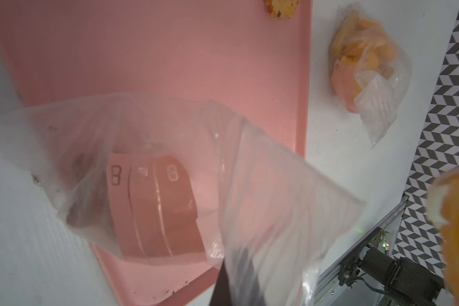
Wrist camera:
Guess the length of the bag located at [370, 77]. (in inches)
4.4
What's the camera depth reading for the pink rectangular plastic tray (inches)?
5.3
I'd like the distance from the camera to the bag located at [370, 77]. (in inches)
8.0
